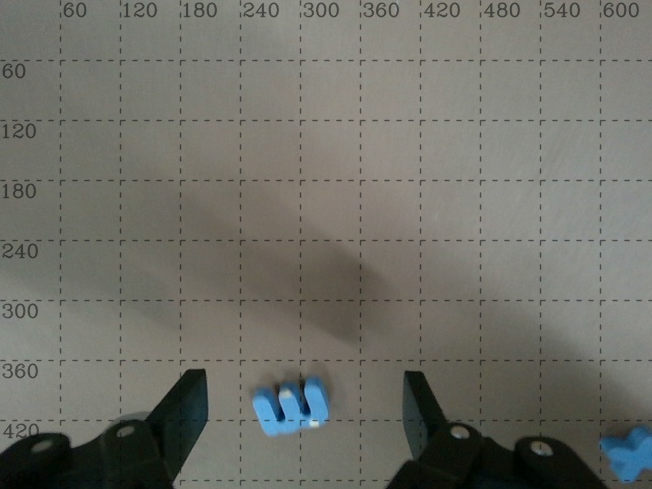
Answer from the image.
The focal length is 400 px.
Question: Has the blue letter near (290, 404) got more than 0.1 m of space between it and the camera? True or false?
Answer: True.

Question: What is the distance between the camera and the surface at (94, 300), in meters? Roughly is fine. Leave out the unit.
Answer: 0.19

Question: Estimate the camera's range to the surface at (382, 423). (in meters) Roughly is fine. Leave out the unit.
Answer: 0.21

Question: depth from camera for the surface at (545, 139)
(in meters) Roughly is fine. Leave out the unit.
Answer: 0.16

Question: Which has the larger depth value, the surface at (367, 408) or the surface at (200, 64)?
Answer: surface at (367, 408)

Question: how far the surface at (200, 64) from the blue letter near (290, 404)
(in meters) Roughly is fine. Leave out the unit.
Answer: 0.16

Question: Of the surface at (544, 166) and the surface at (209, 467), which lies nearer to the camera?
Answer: surface at (544, 166)

